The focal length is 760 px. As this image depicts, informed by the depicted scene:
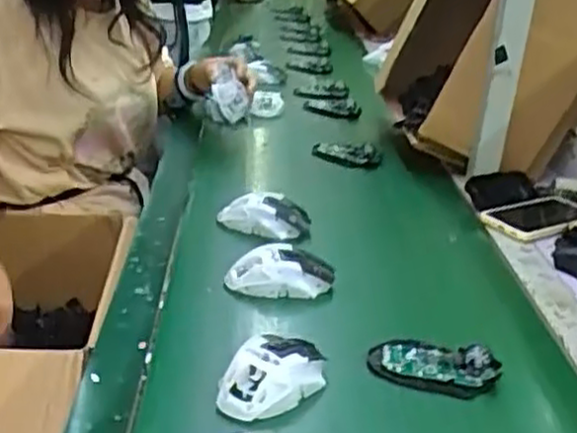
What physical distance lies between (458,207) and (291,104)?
20.29 inches

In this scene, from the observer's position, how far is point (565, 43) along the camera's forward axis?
1109mm

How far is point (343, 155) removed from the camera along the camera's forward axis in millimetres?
1258

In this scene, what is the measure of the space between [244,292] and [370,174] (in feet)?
1.641

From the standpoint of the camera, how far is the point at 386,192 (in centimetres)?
120.8

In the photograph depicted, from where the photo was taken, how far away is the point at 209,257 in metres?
0.878

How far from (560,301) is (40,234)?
718 mm

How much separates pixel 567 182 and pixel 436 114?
0.233 meters

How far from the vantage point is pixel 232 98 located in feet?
4.147

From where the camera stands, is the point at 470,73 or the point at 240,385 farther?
the point at 470,73

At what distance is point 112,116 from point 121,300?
50.4 centimetres

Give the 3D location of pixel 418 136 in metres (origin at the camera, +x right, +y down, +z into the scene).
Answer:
(0.203, -0.124, 1.204)

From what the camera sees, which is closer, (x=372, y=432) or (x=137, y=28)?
(x=372, y=432)

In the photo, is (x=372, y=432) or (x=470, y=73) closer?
(x=372, y=432)

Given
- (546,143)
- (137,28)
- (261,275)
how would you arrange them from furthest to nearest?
1. (137,28)
2. (546,143)
3. (261,275)

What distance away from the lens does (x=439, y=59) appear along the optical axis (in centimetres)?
144.3

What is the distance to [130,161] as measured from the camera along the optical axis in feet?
4.267

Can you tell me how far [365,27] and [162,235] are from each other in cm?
173.4

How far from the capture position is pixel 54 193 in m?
1.211

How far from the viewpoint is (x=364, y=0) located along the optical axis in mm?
2442

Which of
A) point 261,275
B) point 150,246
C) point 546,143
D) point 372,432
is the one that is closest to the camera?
point 372,432

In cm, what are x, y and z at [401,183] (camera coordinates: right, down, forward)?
(18.5, -5.4, 125.7)

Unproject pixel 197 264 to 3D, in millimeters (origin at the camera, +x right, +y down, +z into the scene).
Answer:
(-104, 55, 859)
